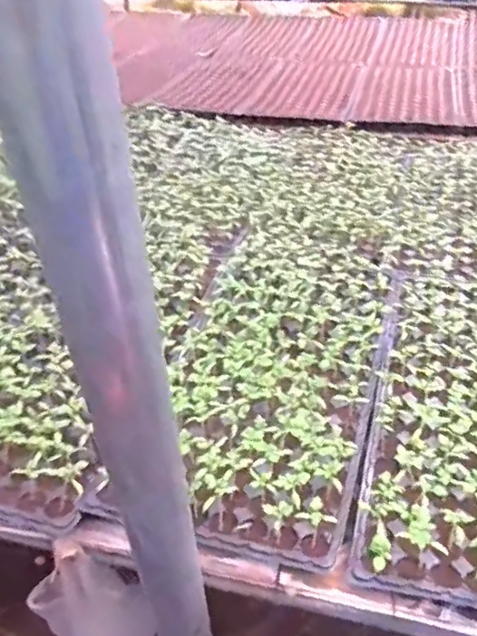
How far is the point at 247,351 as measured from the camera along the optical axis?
0.801 metres

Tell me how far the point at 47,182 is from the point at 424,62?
201.5cm

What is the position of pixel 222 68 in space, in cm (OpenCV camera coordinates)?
(-5.1, -86.4, 203.6)

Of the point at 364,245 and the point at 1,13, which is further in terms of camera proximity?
the point at 364,245

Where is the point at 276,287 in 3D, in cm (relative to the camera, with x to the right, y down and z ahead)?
(6.3, -4.9, 94.4)

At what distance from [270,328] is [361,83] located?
4.165 ft

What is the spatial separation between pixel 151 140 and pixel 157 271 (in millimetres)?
606

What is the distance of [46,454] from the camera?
2.208 ft

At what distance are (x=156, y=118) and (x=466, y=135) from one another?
2.616 feet

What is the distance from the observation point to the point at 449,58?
1.991 metres

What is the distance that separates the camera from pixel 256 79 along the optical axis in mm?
1948

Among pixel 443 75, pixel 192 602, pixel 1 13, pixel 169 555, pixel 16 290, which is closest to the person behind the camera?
pixel 1 13

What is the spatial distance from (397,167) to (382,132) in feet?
0.631

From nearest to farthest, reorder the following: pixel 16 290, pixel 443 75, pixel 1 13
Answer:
pixel 1 13 < pixel 16 290 < pixel 443 75

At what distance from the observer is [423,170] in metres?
1.298

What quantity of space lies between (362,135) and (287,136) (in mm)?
188

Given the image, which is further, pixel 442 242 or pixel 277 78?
pixel 277 78

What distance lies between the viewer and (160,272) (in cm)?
97.6

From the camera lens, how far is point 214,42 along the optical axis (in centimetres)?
223.5

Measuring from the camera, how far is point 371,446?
0.719 metres

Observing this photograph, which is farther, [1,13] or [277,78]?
[277,78]

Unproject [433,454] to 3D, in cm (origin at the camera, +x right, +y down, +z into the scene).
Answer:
(23.5, 16.4, 66.5)

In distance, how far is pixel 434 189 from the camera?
122.9 centimetres
